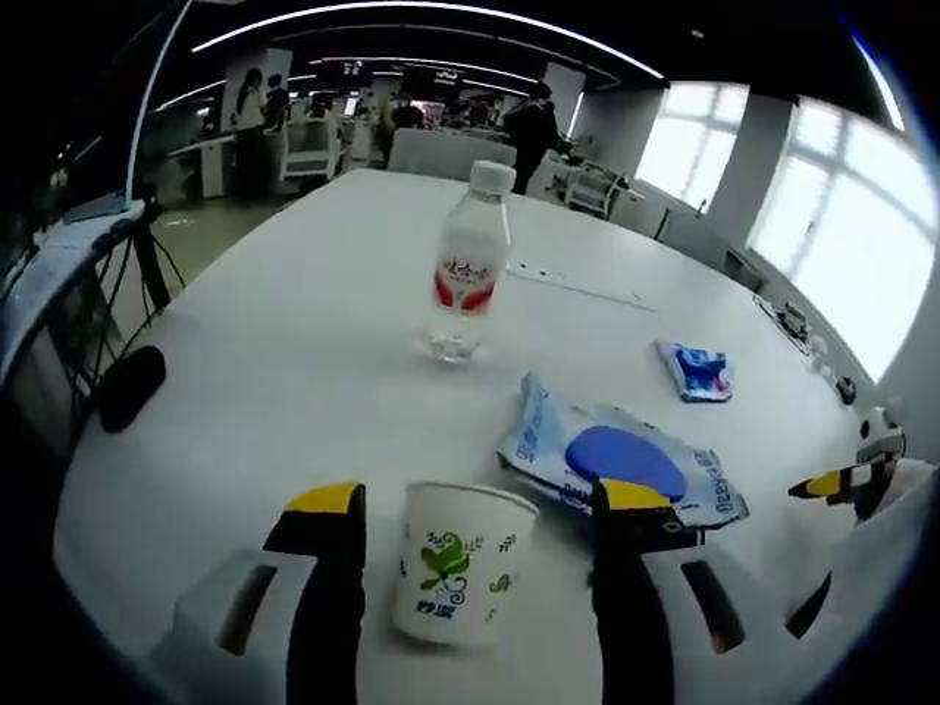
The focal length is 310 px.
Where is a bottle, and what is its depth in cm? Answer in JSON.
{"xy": [475, 235], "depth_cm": 20.6}
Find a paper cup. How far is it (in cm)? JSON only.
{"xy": [467, 532], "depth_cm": 12.3}
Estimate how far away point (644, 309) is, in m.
0.48
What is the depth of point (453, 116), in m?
2.66
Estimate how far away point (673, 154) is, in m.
2.79
